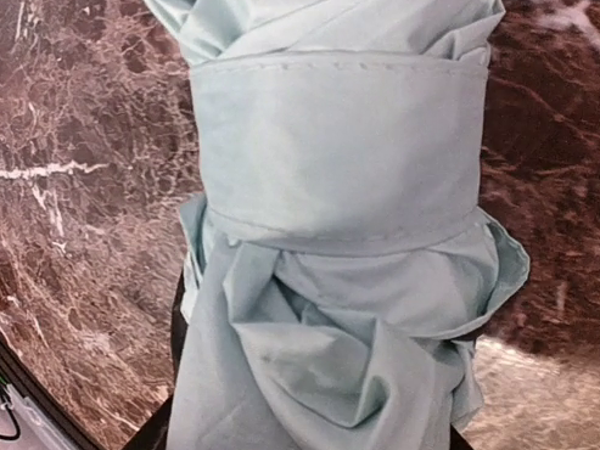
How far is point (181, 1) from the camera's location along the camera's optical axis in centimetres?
8.4

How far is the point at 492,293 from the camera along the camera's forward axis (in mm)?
87

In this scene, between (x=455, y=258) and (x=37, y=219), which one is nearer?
(x=455, y=258)

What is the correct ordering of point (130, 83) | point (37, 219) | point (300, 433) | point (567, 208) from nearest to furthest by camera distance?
1. point (300, 433)
2. point (567, 208)
3. point (130, 83)
4. point (37, 219)

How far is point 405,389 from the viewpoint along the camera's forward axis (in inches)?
2.64

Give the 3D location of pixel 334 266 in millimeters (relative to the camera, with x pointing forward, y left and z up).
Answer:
(76, -6, -8)

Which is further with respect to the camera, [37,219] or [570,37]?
[37,219]

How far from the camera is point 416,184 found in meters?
0.074

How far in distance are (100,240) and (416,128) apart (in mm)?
179

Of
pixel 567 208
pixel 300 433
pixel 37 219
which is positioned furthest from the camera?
pixel 37 219

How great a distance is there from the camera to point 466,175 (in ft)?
0.256

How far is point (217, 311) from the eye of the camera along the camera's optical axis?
7.3cm

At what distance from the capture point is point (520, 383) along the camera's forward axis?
11.1cm

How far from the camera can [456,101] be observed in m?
0.072

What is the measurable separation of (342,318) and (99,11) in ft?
0.580

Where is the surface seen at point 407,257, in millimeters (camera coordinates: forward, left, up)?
(77, -20, -6)

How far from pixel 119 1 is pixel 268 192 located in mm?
142

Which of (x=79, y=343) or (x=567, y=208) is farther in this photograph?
(x=79, y=343)

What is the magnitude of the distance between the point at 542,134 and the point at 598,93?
0.76 inches

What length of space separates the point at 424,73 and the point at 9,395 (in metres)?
0.567

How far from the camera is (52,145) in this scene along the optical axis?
0.204 m

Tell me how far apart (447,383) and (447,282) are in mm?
20

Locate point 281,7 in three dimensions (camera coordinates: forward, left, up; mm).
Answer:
(69, 3, 40)
